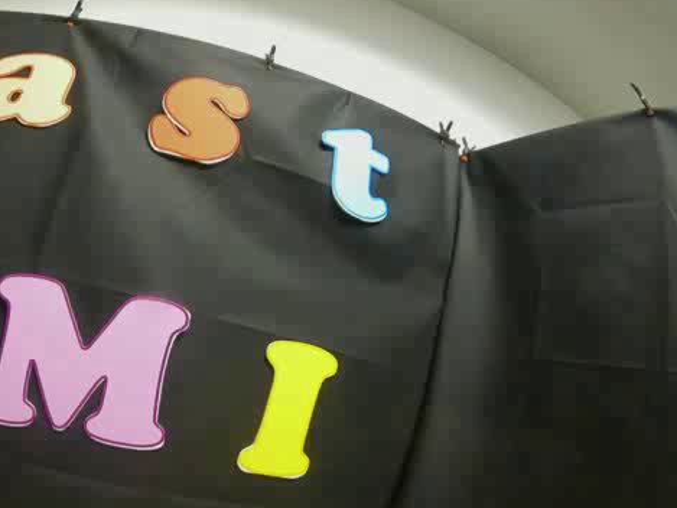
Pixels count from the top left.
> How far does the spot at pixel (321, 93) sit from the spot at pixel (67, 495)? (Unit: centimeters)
121.0 centimeters
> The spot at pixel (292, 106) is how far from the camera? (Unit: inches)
44.5 inches
